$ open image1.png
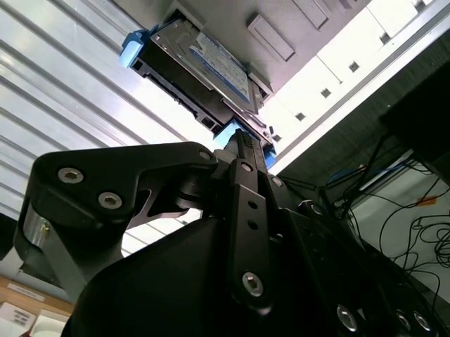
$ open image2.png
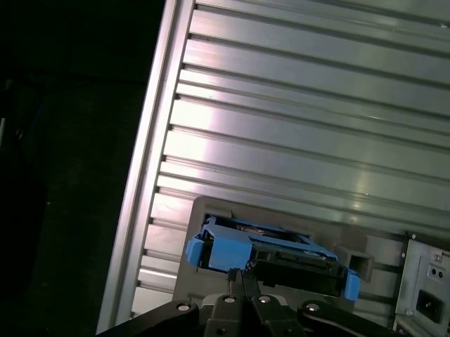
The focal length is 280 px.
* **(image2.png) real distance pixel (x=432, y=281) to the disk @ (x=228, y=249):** 0.26 meters
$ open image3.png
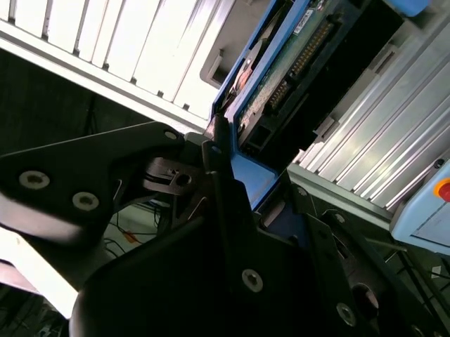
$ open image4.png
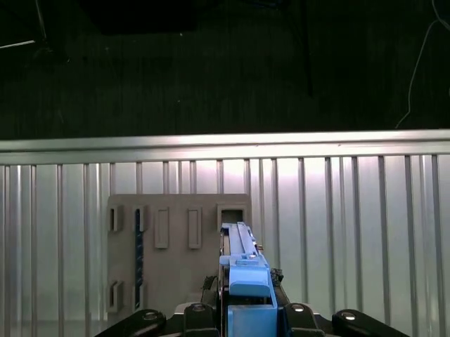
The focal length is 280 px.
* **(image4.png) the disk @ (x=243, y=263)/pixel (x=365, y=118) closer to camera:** the disk @ (x=243, y=263)
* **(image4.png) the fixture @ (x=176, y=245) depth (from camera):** 0.39 meters
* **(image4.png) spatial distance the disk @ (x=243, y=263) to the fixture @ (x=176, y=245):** 0.26 meters
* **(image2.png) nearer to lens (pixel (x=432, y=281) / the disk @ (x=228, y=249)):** the disk @ (x=228, y=249)
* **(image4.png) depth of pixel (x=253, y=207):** 0.41 meters
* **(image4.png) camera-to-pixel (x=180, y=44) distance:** 1.21 meters
